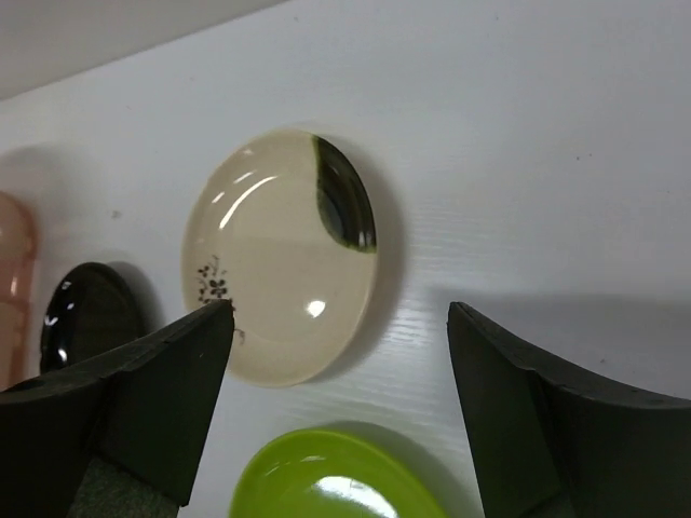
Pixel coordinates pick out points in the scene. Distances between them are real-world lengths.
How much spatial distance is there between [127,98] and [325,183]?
243 millimetres

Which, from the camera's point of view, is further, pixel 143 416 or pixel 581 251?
pixel 581 251

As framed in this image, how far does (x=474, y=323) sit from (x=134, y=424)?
0.085 m

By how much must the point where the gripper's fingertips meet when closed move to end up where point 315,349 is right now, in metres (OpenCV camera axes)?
(-0.016, 0.034, 0.092)

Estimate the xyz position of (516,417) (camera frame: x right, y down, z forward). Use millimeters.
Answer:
(32, 32, 83)

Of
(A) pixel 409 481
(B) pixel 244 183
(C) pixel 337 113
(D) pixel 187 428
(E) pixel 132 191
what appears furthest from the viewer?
(E) pixel 132 191

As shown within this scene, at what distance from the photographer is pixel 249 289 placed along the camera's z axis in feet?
0.904

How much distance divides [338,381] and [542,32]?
0.203m

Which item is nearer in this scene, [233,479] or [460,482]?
[460,482]

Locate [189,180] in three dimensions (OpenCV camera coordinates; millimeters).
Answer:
(-125, -57, 318)

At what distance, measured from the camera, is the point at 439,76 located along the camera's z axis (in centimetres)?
22.1

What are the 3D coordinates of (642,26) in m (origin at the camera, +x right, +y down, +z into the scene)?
(0.121, -0.096, 0.176)

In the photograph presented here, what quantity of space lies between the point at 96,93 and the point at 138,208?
0.472 ft

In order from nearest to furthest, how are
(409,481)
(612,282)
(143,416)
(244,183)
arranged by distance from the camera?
(143,416) < (612,282) < (409,481) < (244,183)

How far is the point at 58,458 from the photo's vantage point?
62mm

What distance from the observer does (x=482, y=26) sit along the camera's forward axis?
0.694ft

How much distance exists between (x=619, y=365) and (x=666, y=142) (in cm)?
9.1

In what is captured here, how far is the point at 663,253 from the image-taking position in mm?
165

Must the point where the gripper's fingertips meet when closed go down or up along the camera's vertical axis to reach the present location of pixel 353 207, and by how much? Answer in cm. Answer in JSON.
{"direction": "up", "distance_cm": 4.5}

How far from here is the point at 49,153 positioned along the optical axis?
43.9 centimetres

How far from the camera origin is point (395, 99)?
0.766 feet

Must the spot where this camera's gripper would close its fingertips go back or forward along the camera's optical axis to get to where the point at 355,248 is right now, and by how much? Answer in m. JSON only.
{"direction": "forward", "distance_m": 0.085}

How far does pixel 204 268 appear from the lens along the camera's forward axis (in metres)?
0.293

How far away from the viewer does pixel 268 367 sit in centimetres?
25.8

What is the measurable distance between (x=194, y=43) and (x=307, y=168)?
0.542 ft

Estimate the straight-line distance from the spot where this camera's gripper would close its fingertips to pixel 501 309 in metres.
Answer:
0.087

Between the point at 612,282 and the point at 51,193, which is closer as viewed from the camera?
the point at 612,282
